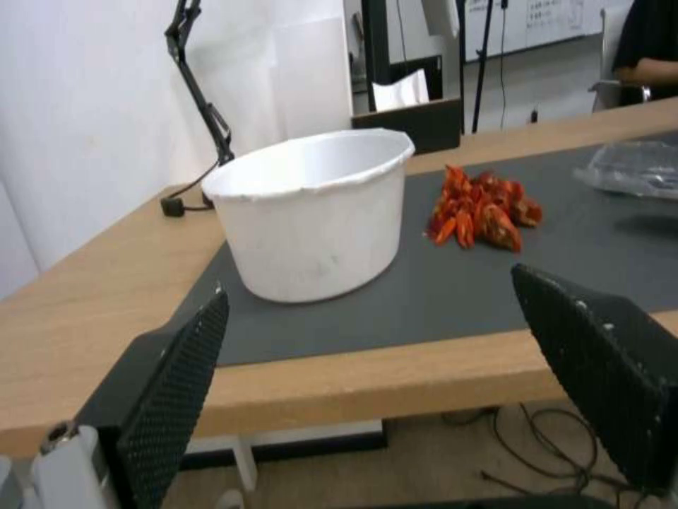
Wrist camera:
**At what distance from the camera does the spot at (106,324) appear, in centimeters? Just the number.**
37.2

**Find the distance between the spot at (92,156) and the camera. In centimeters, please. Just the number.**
86.1

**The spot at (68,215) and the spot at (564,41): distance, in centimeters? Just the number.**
290.1

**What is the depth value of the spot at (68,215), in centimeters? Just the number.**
91.1

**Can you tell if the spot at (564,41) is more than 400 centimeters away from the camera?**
no

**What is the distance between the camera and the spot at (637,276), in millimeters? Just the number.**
286

